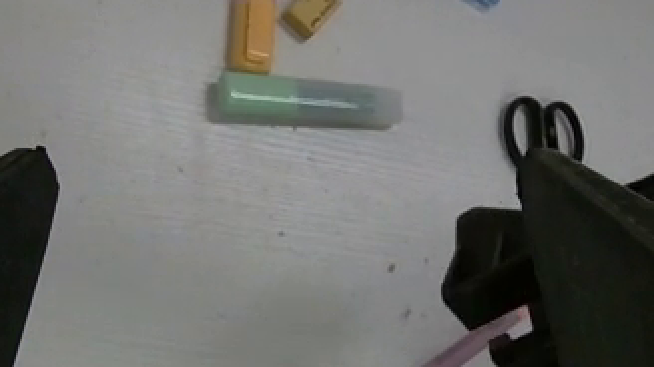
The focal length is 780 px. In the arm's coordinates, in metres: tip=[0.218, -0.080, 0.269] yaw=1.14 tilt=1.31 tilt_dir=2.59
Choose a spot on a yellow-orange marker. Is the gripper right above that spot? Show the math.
Yellow-orange marker: at (252, 48)
Going straight down, the gripper lands at: (76, 309)
Gap right in the image ≈ 0.079 m
Gap up in the image ≈ 0.143 m
Image right, in the arm's axes = (cos(yaw), sin(yaw)) = (cos(1.14), sin(1.14)) = (0.418, 0.909)
Image up, in the arm's axes = (-sin(yaw), cos(yaw)) = (-0.909, 0.418)
Move = gap right × image right + gap up × image up = 0.079 × (0.418, 0.909) + 0.143 × (-0.909, 0.418) = (-0.097, 0.132) m
Goal = tip + move = (0.218, -0.080) + (-0.097, 0.132) = (0.121, 0.052) m
Length of the move = √((-0.097)² + 0.132²) = 0.164 m
Lined up (within 0.02 m)? 0.164 ≥ 0.02, so no
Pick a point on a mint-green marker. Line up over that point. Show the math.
Mint-green marker: at (246, 98)
Going straight down, the gripper lands at: (76, 309)
Gap right in the image ≈ 0.076 m
Gap up in the image ≈ 0.112 m
Image right, in the arm's axes = (cos(yaw), sin(yaw)) = (cos(1.14), sin(1.14)) = (0.418, 0.909)
Image up, in the arm's axes = (-sin(yaw), cos(yaw)) = (-0.909, 0.418)
Move = gap right × image right + gap up × image up = 0.076 × (0.418, 0.909) + 0.112 × (-0.909, 0.418) = (-0.070, 0.116) m
Goal = tip + move = (0.218, -0.080) + (-0.070, 0.116) = (0.148, 0.036) m
Length of the move = √((-0.070)² + 0.116²) = 0.135 m
Lined up to begin with (within 0.02 m)? 0.135 ≥ 0.02, so no
